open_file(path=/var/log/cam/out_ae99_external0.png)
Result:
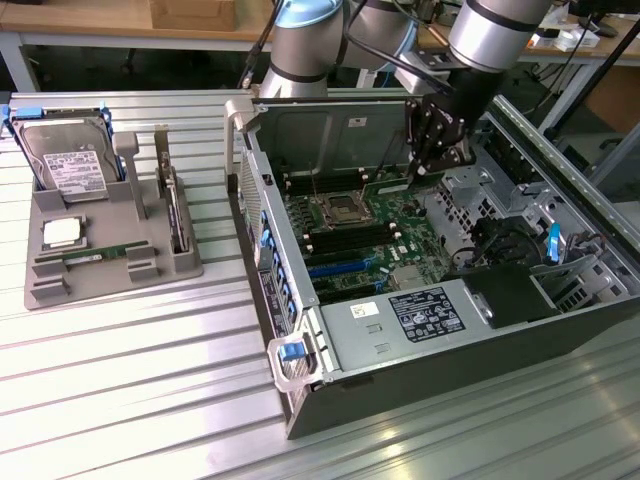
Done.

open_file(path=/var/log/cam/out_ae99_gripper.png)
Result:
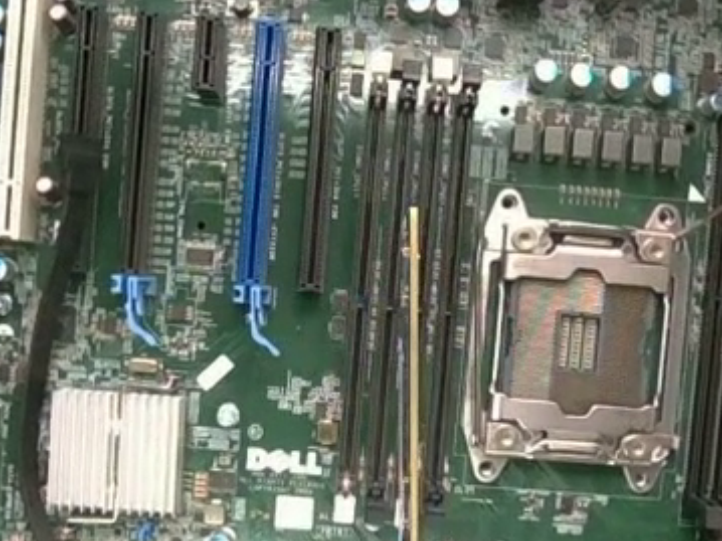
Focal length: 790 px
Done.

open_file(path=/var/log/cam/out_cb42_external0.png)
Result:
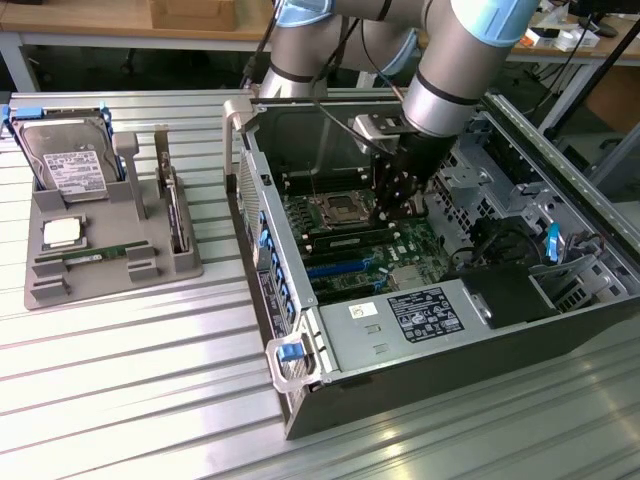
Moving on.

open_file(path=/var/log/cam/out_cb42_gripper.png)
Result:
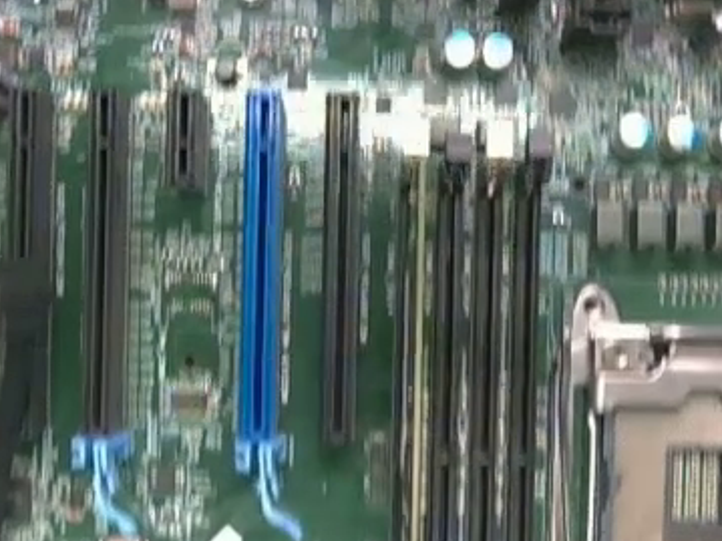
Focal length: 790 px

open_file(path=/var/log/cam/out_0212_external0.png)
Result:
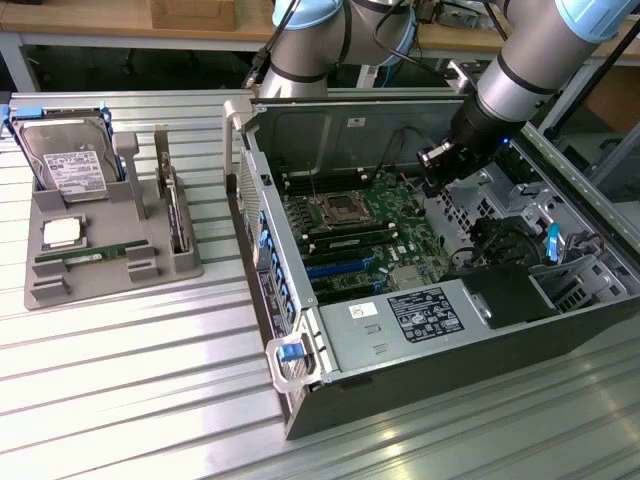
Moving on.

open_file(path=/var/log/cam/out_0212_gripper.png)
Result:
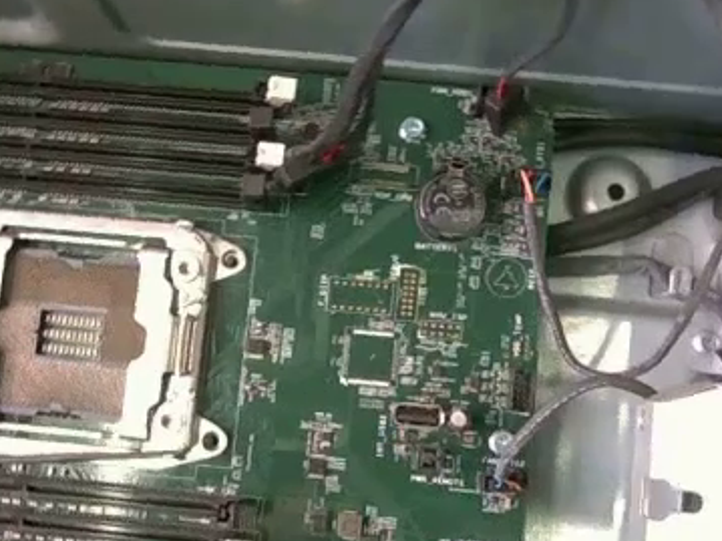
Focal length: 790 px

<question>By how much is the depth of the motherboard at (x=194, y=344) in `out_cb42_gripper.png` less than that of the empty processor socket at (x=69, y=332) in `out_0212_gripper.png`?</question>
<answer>34 mm</answer>
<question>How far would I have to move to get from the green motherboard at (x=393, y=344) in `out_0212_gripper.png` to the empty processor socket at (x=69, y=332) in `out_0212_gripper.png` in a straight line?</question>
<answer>roughly 100 mm</answer>
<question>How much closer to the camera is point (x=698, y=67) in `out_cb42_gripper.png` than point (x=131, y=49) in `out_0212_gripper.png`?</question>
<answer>45 mm</answer>
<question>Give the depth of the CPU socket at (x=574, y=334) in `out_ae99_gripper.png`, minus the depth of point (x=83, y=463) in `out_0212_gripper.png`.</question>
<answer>41 mm</answer>
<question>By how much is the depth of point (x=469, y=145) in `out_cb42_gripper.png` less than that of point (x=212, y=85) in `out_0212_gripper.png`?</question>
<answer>64 mm</answer>
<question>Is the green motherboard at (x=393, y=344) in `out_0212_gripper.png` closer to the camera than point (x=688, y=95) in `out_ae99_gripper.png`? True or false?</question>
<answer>true</answer>
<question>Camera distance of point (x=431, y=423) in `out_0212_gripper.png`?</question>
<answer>roughly 224 mm</answer>
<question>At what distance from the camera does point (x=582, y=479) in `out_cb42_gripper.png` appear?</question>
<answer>roughly 205 mm</answer>
